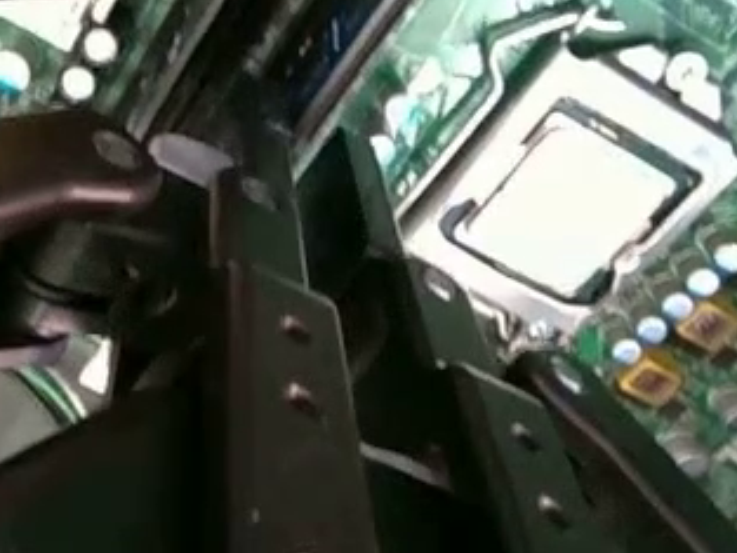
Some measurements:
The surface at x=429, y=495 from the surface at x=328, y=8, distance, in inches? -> 3.7
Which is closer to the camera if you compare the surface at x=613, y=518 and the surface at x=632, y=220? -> surface at x=613, y=518
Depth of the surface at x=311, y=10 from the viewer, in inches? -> 6.4
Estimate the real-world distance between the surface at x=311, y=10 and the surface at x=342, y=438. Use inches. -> 3.9
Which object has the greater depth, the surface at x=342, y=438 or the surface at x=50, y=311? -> surface at x=50, y=311
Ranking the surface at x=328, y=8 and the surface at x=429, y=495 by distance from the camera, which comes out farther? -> surface at x=328, y=8
